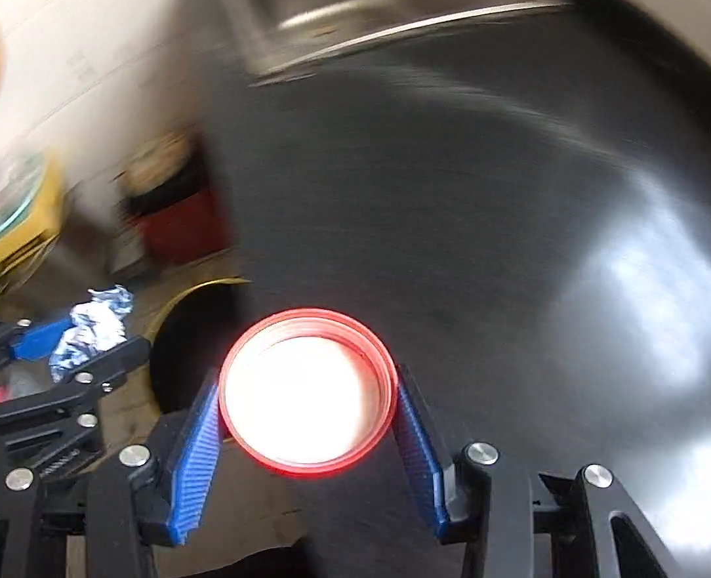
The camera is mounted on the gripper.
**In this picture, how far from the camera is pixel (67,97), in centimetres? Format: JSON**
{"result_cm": 82.2}

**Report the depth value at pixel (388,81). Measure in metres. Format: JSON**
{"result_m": 0.342}

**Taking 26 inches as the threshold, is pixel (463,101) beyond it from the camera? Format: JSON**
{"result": false}

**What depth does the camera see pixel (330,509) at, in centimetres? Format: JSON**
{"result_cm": 20.2}

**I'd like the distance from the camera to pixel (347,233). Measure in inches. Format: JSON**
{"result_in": 10.9}

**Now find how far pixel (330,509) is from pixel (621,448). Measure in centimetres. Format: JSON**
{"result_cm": 17.7}

